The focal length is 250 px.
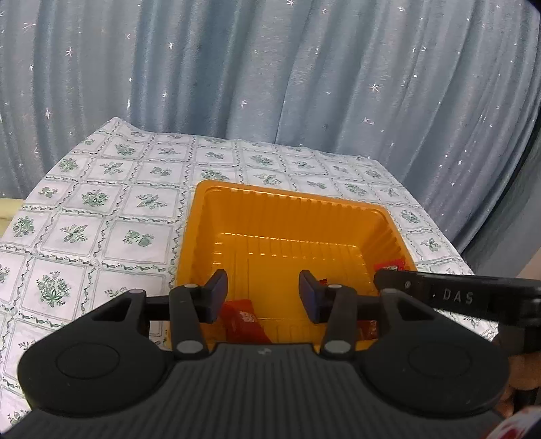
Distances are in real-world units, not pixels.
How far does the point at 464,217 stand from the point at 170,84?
143.4 cm

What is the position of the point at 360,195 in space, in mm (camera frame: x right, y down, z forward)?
(206, -39, 510)

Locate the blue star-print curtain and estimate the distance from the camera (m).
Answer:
(271, 84), 0.549 m

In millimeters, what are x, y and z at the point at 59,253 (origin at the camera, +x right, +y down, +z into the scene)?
(-261, 51, 241)

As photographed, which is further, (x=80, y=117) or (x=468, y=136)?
(x=468, y=136)

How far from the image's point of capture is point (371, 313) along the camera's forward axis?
0.088 meters

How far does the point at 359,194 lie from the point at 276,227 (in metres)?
0.265

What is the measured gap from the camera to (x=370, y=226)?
1.157 feet

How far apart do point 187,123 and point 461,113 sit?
902mm

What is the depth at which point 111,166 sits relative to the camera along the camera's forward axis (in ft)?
1.331

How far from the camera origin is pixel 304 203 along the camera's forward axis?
0.329 m

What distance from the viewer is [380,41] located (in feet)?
1.669

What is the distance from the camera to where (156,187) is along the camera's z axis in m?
0.387

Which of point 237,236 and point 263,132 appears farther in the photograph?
point 263,132

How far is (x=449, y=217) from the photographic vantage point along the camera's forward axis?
106.5cm

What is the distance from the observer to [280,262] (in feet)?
1.057

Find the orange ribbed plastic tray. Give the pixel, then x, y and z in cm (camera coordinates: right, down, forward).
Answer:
(294, 216), at (4.1, 0.4, 33.7)

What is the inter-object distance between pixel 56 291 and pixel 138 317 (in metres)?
0.243

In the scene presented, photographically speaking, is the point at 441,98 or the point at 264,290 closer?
the point at 264,290
